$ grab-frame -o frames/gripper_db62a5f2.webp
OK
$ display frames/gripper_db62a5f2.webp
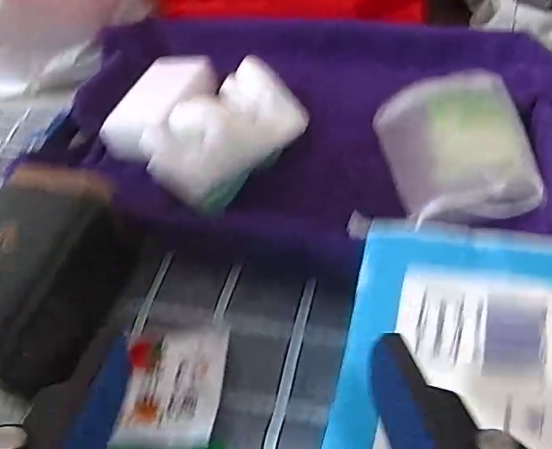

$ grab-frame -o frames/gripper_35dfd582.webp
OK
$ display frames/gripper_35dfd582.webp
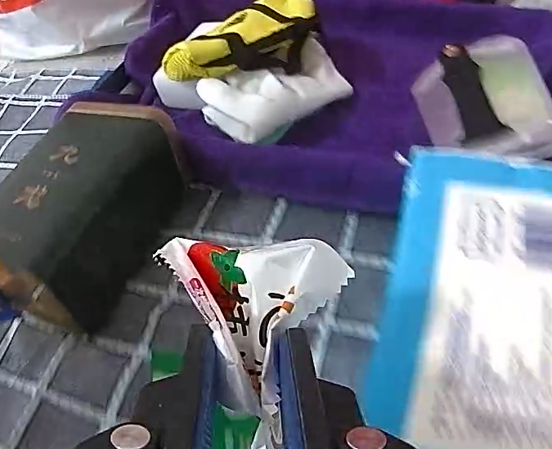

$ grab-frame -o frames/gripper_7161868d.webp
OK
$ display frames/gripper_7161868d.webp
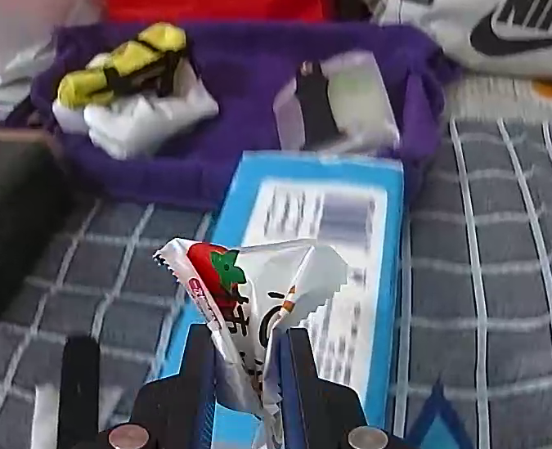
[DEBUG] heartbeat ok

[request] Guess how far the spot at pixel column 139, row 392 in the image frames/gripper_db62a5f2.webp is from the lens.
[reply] ~22.7 cm
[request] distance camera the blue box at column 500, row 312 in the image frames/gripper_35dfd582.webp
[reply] ~16.5 cm
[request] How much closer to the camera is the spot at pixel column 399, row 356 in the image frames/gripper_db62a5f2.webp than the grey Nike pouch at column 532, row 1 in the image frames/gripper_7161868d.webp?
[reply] 24.5 cm
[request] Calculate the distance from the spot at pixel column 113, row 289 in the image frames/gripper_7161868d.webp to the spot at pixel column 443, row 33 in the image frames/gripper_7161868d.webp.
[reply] ~33.7 cm
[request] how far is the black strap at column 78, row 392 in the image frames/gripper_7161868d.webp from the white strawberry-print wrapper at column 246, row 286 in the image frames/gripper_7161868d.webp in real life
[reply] ~16.6 cm
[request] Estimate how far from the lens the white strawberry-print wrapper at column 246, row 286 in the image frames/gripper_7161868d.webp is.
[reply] ~12.9 cm
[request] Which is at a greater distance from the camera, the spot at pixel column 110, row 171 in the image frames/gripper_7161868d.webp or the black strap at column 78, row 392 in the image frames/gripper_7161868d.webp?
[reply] the spot at pixel column 110, row 171 in the image frames/gripper_7161868d.webp
